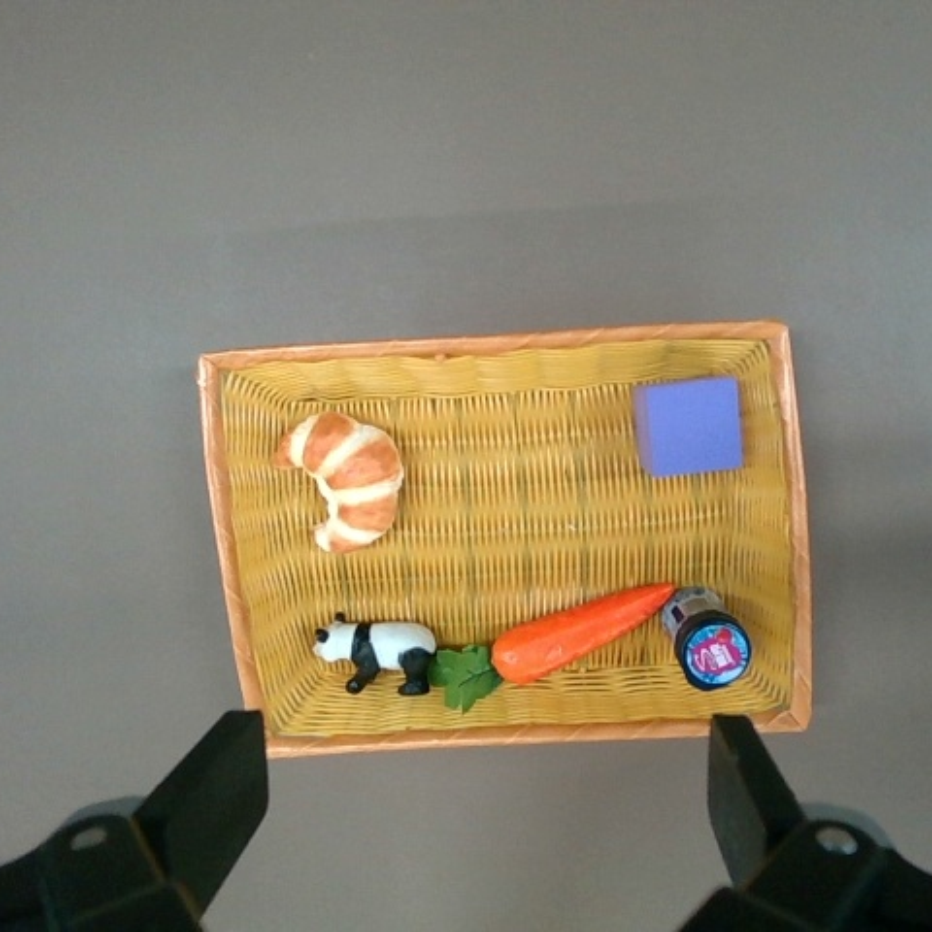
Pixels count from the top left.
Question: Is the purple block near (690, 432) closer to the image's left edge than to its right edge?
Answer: no

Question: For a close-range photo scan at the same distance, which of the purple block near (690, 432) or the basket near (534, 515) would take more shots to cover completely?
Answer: the basket

